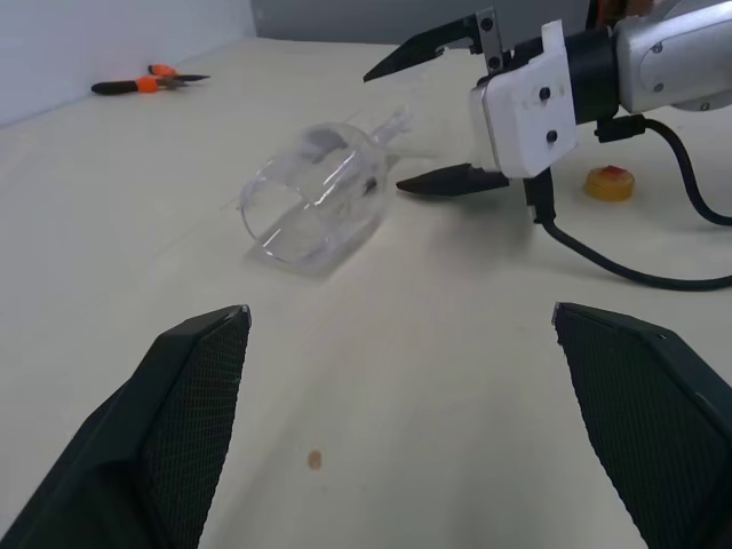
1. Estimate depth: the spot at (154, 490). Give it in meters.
Around 0.060 m.
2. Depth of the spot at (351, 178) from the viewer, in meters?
Around 0.293 m.
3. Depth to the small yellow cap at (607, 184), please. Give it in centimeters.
Around 31.2 cm.
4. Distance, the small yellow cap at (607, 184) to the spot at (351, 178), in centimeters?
Around 17.8 cm.
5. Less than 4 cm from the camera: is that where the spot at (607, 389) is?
No.
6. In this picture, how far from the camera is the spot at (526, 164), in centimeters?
Around 21.5 cm.
